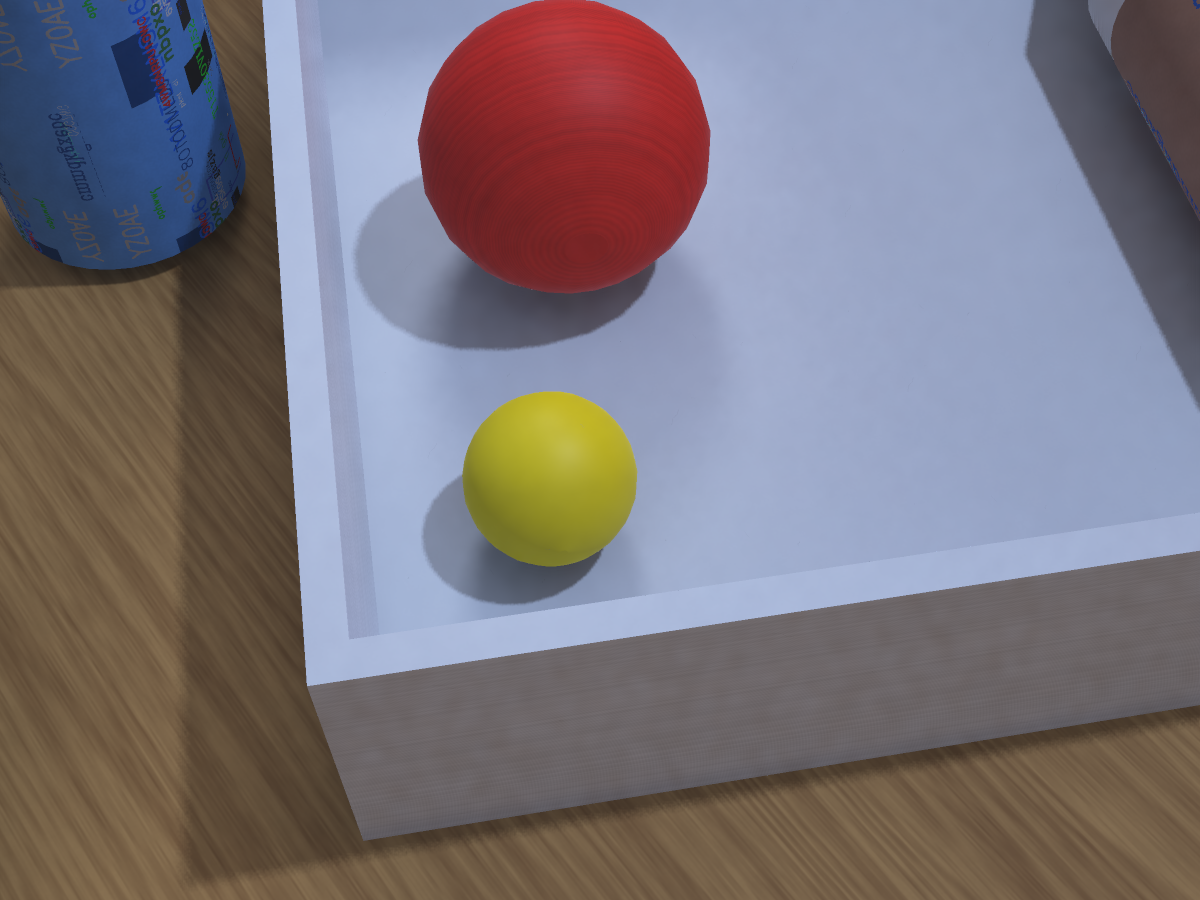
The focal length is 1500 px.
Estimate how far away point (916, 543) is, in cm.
35.5
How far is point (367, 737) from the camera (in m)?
0.275
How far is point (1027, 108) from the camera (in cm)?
43.9
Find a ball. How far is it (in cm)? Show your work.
Pixel: (549, 478)
Edge pixels: (488, 417), (611, 540)
Size in pixels = sqrt((611 - 488)^2 + (540 - 417)^2) = 174 px
True size ≈ 3.9 cm
Depth = focal length * true size / size in pixels = 1500 * 3.9 / 174 = 33.6 cm
